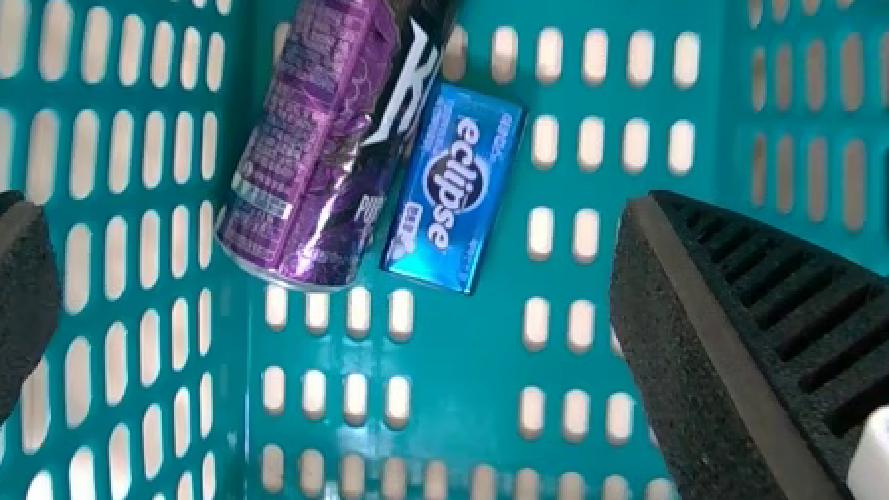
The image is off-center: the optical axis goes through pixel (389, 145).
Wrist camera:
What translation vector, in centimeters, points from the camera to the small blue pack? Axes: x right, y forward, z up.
(3.1, 29.2, 0.6)
